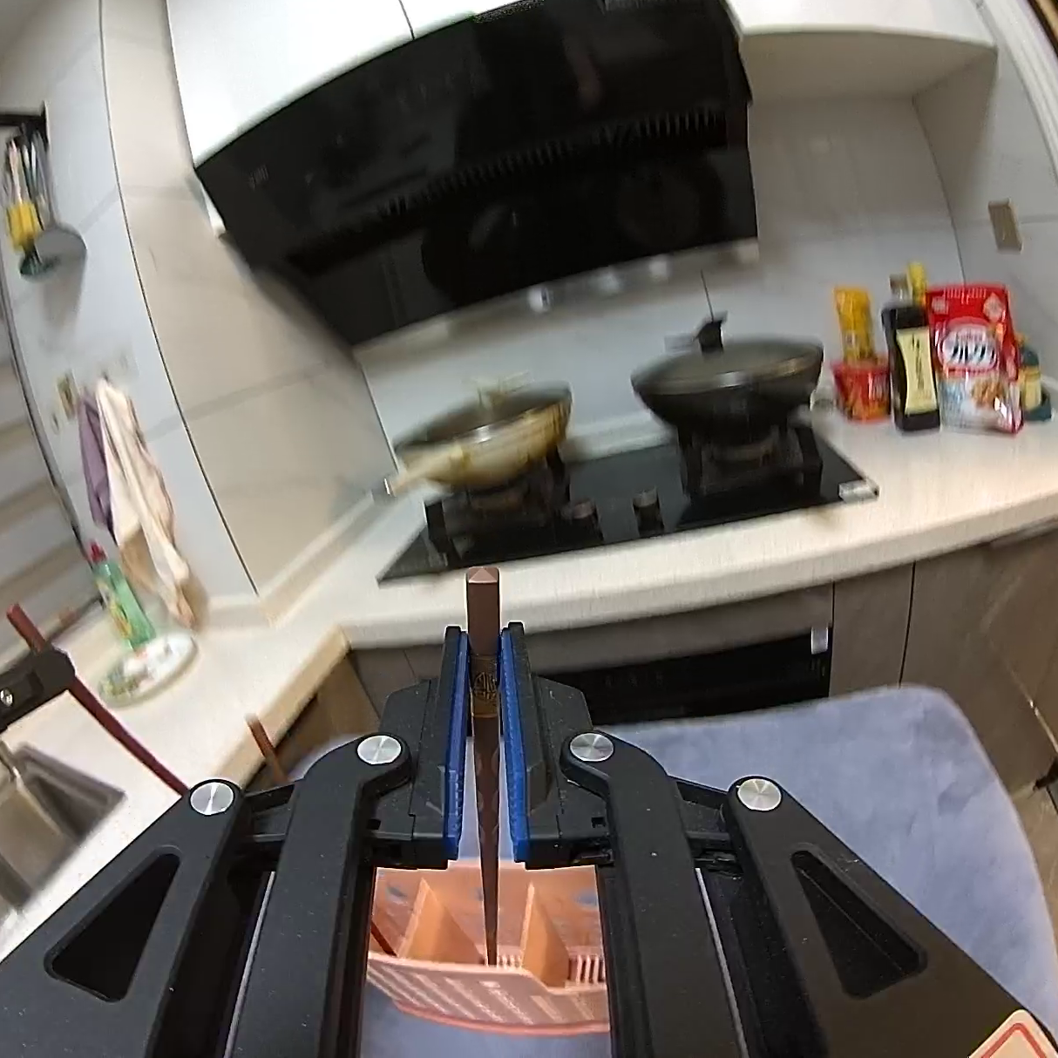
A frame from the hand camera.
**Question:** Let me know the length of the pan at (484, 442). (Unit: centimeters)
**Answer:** 28.0 centimeters

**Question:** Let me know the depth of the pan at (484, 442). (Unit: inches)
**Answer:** 31.9 inches

